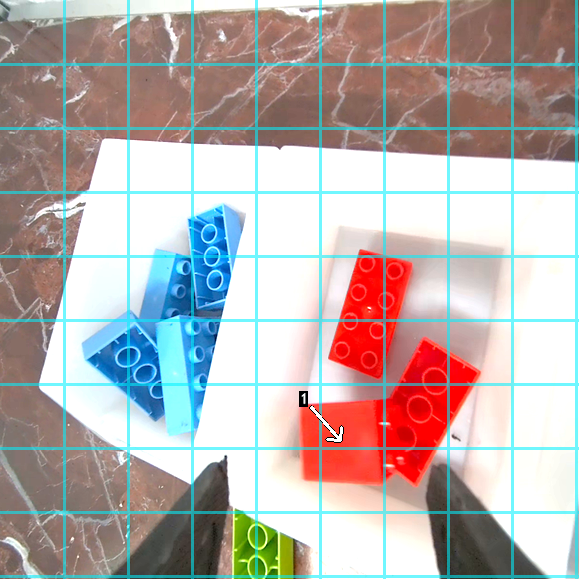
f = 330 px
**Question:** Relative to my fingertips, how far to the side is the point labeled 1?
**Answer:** 1.1 cm to the right

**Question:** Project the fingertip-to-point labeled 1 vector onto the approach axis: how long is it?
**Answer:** 5.6 cm

